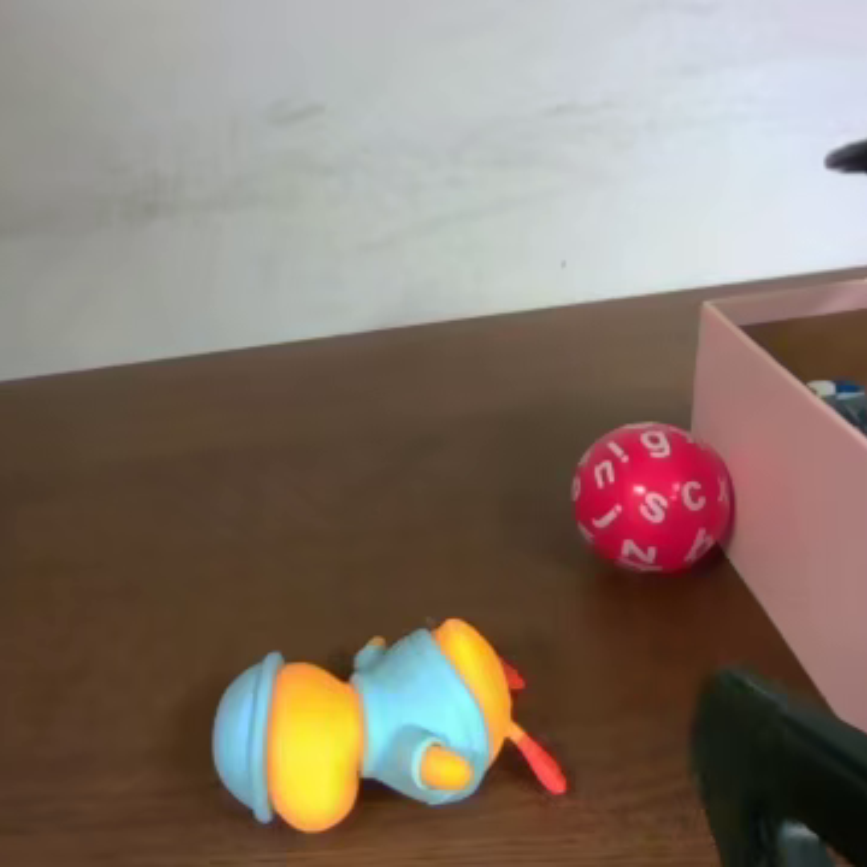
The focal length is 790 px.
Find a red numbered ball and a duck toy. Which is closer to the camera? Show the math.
Red numbered ball: pixel (649, 482), depth ≈ 31.9 cm
Duck toy: pixel (408, 726), depth ≈ 24.9 cm
Compare the depths: 24.9 < 31.9
Closer to the camera: duck toy
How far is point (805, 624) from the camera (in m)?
0.28
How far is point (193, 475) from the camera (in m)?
0.48
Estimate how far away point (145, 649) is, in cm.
35.4
